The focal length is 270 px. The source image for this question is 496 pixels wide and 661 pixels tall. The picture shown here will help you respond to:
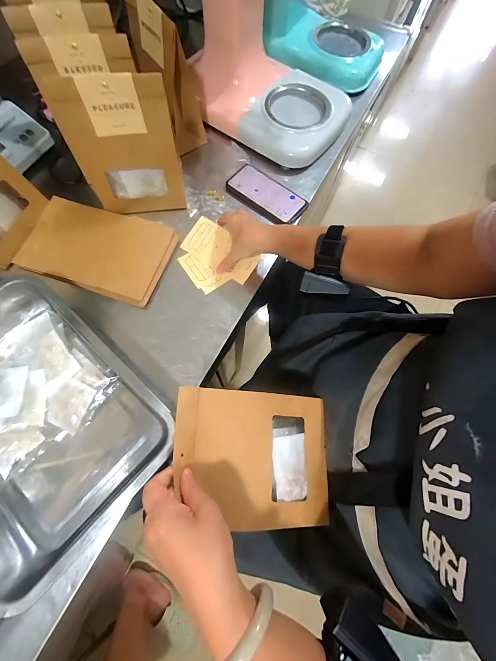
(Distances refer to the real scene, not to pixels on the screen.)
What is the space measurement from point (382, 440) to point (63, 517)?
0.416 meters

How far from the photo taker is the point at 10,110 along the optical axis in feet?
1.712

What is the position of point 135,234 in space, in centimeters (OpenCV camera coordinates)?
(-20.3, -17.4, 48.7)

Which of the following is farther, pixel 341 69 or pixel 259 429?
pixel 341 69

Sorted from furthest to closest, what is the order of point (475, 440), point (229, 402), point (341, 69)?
point (341, 69) > point (229, 402) > point (475, 440)

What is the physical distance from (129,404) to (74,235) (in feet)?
1.021

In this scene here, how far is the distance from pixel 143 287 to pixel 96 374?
0.159 m

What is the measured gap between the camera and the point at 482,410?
18.5 cm

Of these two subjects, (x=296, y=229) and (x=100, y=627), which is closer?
(x=296, y=229)

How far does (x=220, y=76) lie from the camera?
23.08 inches

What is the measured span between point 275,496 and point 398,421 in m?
0.166

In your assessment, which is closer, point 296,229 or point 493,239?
point 493,239

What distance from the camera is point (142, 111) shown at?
1.284 ft

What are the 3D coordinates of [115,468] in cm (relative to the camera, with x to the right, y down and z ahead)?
(-18.8, 19.6, 38.4)

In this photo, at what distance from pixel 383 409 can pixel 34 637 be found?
50.0 cm

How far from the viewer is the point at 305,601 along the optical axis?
0.393m

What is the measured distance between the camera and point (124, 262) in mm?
471

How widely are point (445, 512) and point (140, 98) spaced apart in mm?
570

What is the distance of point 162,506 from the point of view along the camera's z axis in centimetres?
24.2

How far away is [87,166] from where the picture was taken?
1.475 feet

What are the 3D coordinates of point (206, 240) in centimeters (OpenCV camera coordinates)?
(-7.7, -16.5, 49.9)

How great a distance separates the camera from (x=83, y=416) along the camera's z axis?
1.244 ft

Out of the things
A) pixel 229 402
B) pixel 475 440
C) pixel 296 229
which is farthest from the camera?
pixel 296 229
